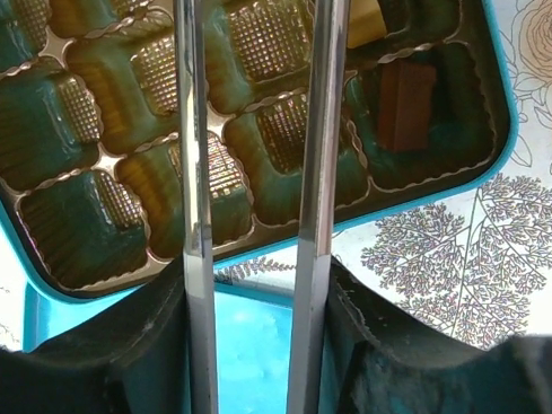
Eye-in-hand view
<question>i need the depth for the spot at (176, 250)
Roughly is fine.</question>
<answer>0.18 m</answer>
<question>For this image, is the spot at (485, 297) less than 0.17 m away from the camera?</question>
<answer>no</answer>
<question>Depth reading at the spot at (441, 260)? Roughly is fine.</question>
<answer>0.23 m</answer>
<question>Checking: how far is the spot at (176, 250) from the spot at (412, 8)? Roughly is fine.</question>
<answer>0.12 m</answer>
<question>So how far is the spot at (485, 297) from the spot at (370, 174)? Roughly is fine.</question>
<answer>0.11 m</answer>
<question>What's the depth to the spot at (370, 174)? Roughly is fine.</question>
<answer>0.17 m</answer>
